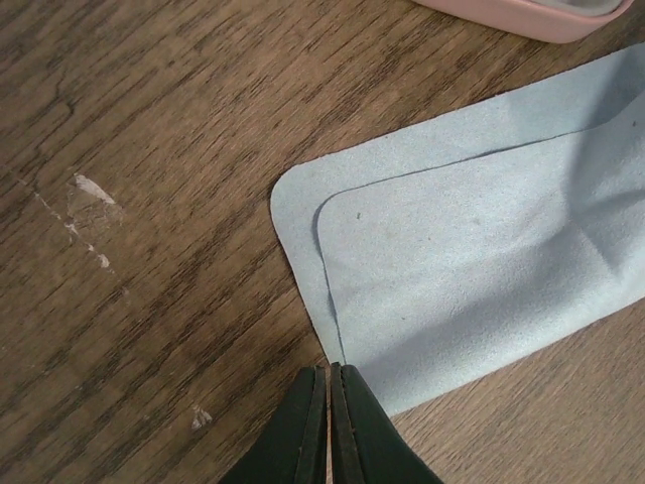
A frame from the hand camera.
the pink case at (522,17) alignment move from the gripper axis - 50 mm to the right and 82 mm up
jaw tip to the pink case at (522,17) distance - 106 mm
